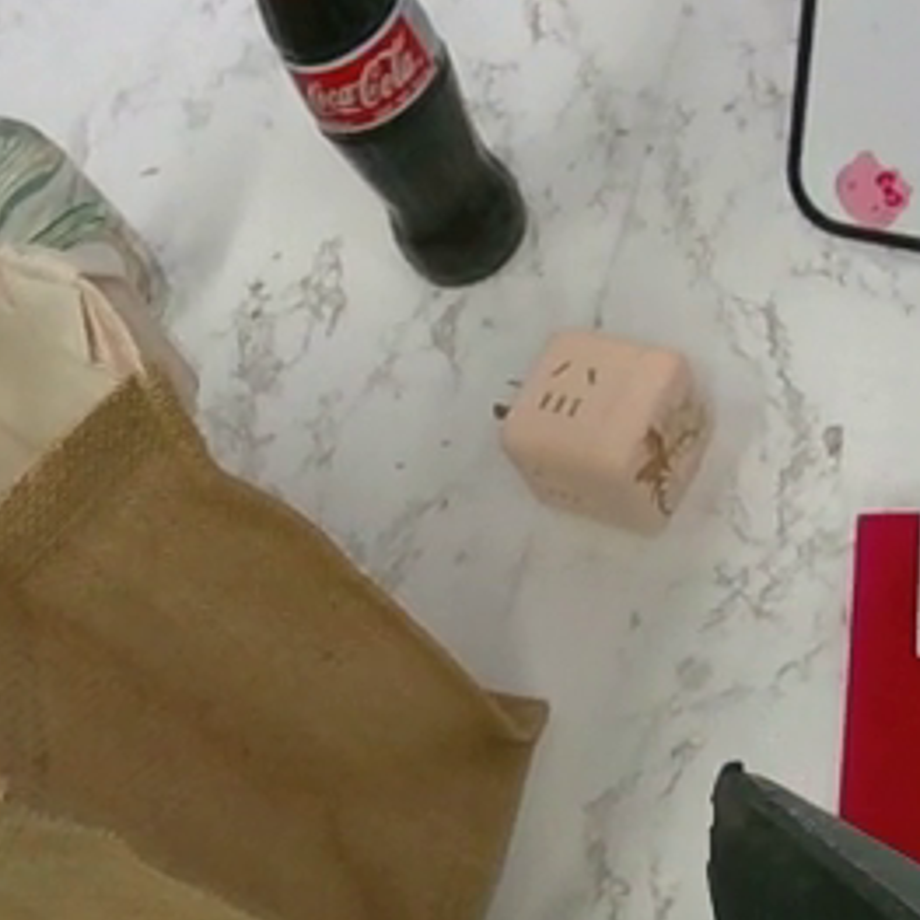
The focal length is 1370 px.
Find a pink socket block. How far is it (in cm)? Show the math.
Position in the image: (610, 418)
Edges: (517, 401), (702, 454)
Size in pixels = sqrt((702 - 517)^2 + (454 - 401)^2) = 192 px
Physical size: about 7.6 cm
Depth = focal length * physical size / size in pixels = 1370 * 7.6 / 192 = 54.2 cm
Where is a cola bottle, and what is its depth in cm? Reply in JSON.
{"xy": [355, 36], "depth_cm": 51.6}
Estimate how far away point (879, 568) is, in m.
0.487
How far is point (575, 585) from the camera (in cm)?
54.7
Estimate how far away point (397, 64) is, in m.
0.527
